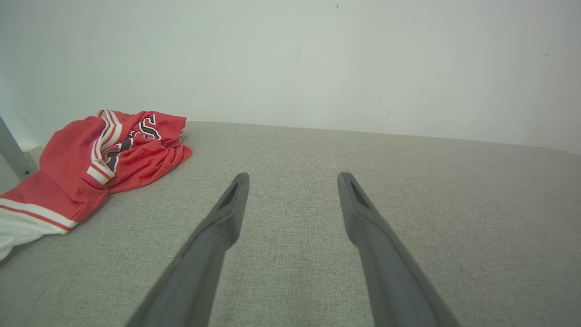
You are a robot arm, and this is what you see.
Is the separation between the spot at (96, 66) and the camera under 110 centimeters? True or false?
true
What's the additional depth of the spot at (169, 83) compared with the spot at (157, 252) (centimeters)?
39.9
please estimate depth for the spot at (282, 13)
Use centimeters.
51.6
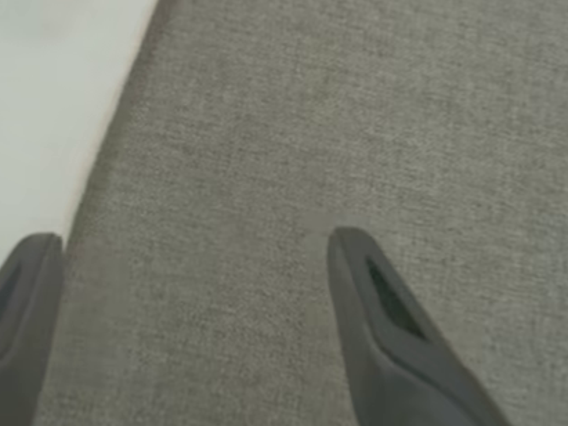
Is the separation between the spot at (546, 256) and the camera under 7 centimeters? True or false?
false
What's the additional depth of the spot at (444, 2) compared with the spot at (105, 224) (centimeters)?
3.1
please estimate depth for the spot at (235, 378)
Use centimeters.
13.5
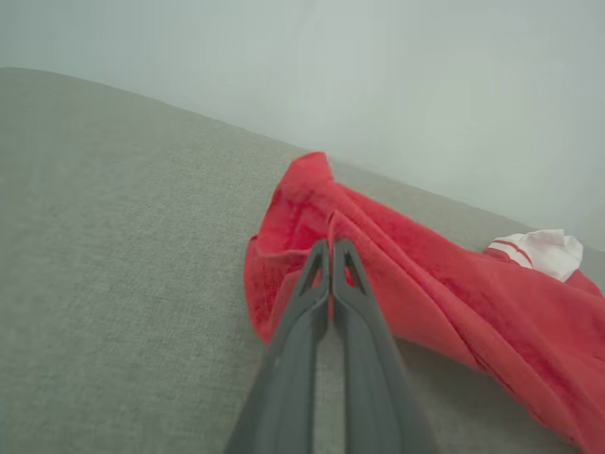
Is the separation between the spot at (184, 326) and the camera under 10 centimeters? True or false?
false
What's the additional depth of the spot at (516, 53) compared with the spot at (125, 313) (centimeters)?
28.0
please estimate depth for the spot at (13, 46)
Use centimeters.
48.1
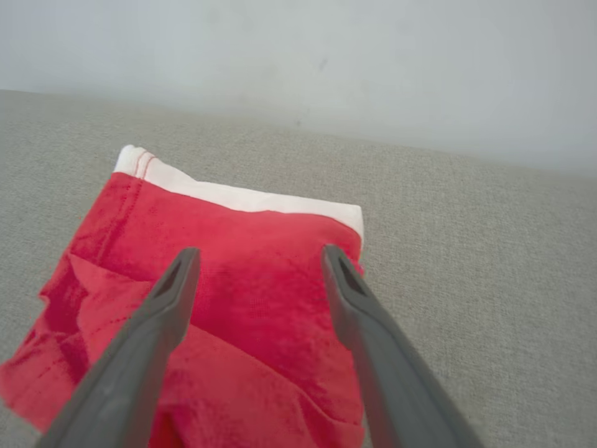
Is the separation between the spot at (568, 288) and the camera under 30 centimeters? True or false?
true
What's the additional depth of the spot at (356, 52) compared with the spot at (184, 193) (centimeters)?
19.5
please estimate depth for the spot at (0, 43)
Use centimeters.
45.4
